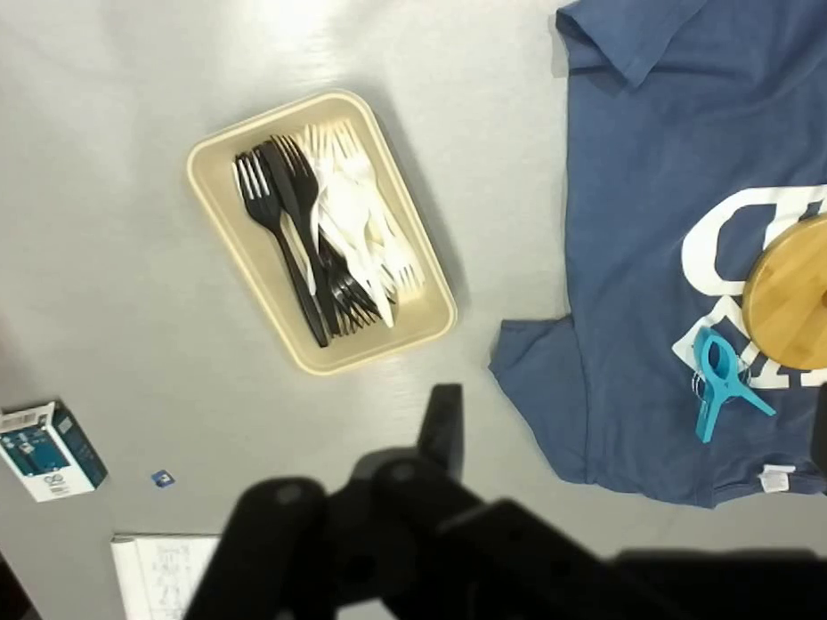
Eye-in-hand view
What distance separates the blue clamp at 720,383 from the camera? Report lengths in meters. Around 0.668m
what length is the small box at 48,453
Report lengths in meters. Around 0.103m
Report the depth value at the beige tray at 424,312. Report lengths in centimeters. Around 60.2cm
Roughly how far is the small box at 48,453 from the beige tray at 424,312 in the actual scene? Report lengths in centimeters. Around 40.1cm
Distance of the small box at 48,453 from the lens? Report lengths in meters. Around 0.642m
